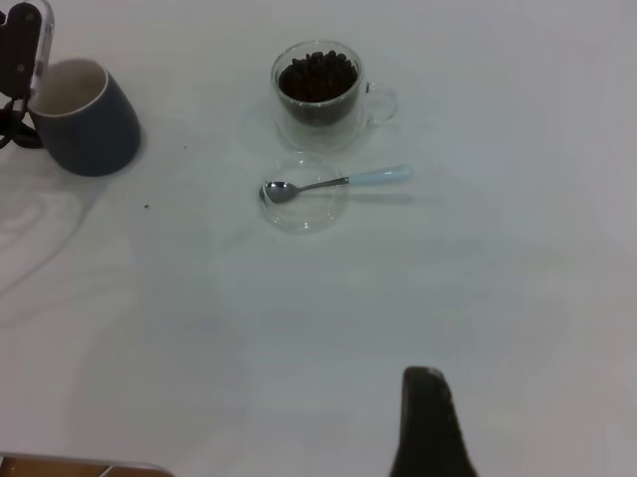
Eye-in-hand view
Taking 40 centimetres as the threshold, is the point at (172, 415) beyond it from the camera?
Yep.
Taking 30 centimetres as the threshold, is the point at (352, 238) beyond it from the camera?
Yep.
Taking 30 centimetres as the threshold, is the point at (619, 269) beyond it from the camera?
Yep.
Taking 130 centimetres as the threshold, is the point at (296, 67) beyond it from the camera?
Nope.
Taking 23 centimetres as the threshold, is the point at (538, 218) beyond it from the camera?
Yep.
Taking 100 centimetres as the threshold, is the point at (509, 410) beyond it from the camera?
Nope.
